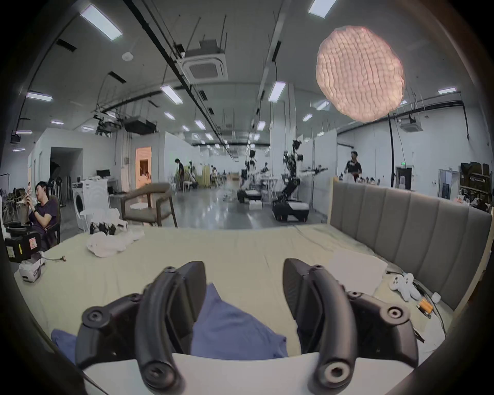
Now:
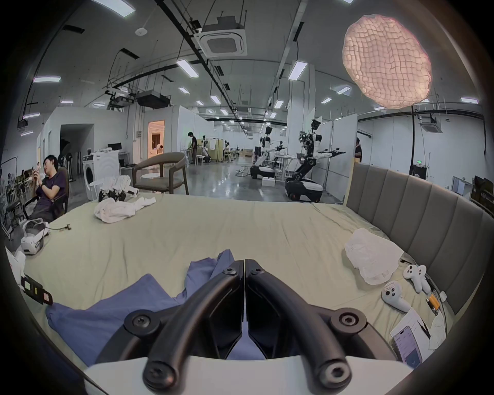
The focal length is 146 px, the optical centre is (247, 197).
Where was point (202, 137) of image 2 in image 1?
[188, 164]
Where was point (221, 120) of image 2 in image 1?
[207, 145]
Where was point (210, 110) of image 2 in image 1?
[196, 134]
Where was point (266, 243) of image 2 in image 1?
[248, 273]
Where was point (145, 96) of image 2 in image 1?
[132, 122]
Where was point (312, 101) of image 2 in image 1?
[293, 120]
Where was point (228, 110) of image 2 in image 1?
[213, 134]
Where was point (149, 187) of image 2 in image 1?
[138, 219]
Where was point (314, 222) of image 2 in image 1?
[296, 246]
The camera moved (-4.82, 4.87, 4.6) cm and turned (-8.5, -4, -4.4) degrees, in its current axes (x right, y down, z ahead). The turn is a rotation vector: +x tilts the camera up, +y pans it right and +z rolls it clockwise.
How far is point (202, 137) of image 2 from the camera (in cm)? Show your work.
Match in image 1: (188, 164)
Lens distortion: too large to triangulate
Estimated depth ≈ 691.4 cm
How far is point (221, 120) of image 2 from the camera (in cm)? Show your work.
Match in image 1: (207, 145)
Lens distortion: too large to triangulate
Estimated depth ≈ 687.5 cm
